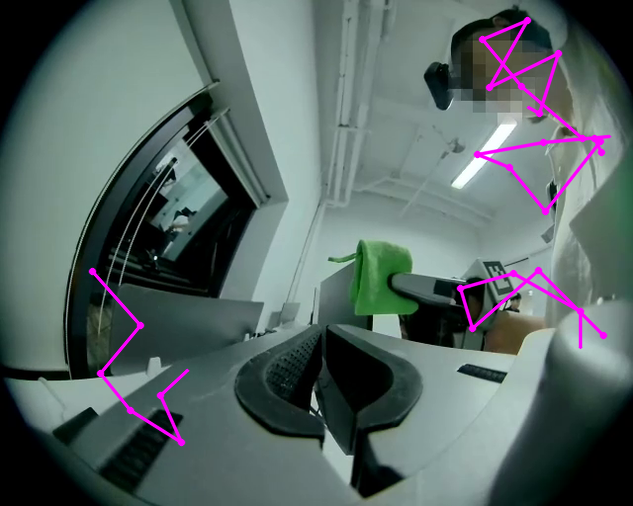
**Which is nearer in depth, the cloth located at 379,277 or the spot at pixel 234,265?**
The cloth located at 379,277

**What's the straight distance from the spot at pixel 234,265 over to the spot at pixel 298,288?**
Around 115 cm

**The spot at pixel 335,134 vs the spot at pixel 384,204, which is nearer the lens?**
The spot at pixel 335,134

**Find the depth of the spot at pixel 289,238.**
Around 139 cm

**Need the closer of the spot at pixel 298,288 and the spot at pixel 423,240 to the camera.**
The spot at pixel 298,288

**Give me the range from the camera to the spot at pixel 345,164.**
Around 191 cm

